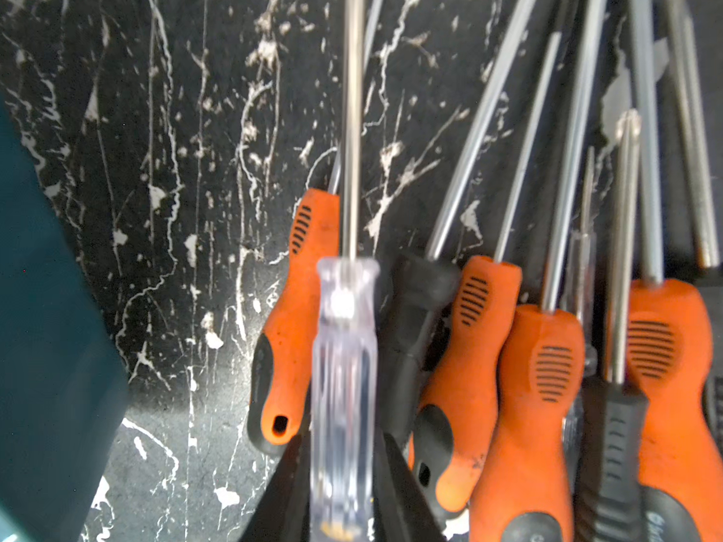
- Which is horizontally closer to the right edge of the image, the screwdriver located at (x=280, y=376) or the orange-and-black handle located at (x=453, y=429)?
= the orange-and-black handle
- To get the orange gridded handle located at (x=668, y=329) out of the picture by the longest sideways route, do I slide it left or right?
= left
- If you stood behind the lens, would the orange-and-black handle located at (x=453, y=429) be on your right compared to the orange gridded handle located at (x=668, y=329)?
= no
